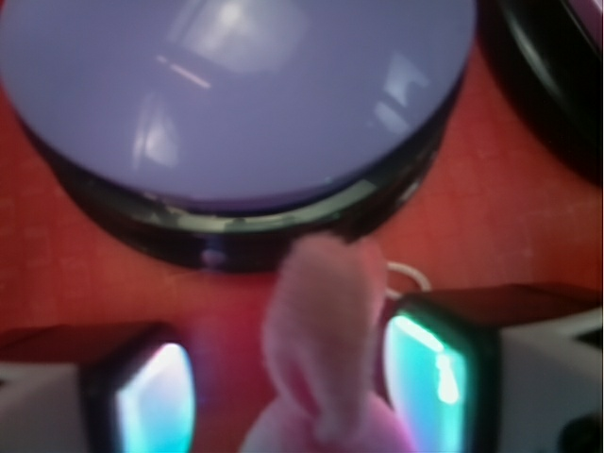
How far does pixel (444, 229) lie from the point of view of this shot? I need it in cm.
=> 7.2 cm.
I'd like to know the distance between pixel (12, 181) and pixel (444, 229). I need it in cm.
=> 10.2 cm.
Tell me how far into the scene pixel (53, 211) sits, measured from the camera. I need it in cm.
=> 6.8 cm.
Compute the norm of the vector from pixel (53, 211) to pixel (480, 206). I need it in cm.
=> 10.0 cm.
